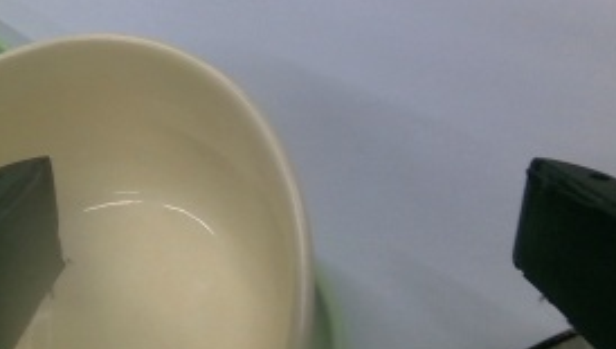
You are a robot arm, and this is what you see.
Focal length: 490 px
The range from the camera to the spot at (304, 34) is 19 centimeters.
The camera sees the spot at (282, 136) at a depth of 17 centimeters.
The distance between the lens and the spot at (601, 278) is 8 centimeters.
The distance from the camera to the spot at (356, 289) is 15 centimeters.
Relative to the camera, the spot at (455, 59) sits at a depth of 18 centimeters.
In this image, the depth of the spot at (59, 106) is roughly 13 centimeters.
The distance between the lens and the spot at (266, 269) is 14 centimeters.
